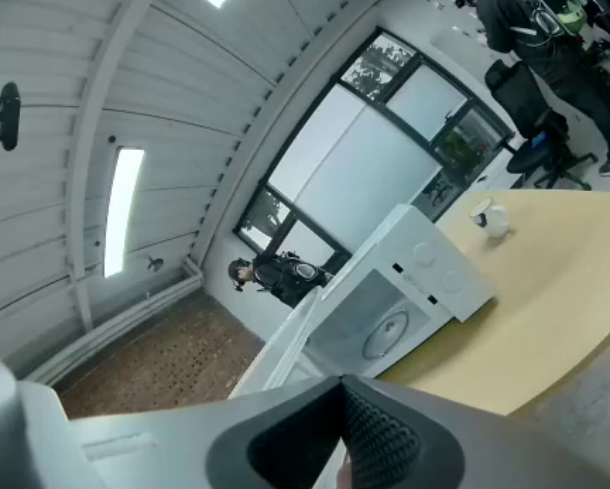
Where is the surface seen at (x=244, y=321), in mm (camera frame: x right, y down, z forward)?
(-1126, 1370, 3747)

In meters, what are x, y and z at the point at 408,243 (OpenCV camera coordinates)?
(0.178, -0.004, 0.341)

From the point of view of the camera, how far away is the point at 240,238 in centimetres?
366.8

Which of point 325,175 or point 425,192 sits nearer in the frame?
point 425,192

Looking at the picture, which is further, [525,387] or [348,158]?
[348,158]

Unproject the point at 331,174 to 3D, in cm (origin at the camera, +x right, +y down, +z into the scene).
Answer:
(32.5, -92.7, 278.7)

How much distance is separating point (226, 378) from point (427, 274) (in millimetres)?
3336

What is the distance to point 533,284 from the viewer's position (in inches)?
9.23

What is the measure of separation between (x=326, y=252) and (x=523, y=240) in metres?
2.747

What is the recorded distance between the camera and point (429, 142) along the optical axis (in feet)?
7.294

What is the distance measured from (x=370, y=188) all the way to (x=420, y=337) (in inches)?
96.78

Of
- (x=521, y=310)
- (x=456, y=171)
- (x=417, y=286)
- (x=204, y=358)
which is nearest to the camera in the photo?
(x=521, y=310)

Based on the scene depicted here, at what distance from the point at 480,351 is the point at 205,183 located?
130.79 inches

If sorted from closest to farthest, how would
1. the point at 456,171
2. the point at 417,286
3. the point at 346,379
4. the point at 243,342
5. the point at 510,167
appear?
the point at 346,379 < the point at 417,286 < the point at 510,167 < the point at 456,171 < the point at 243,342

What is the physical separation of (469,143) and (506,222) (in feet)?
8.253

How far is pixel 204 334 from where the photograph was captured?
3.144 meters

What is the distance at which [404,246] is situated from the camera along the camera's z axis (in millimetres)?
345

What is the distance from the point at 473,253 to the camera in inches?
18.74

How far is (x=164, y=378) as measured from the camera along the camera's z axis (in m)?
2.294

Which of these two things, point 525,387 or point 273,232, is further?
point 273,232

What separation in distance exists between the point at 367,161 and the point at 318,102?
1.094 metres

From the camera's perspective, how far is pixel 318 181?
2875 mm

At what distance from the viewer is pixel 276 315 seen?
11.336 feet
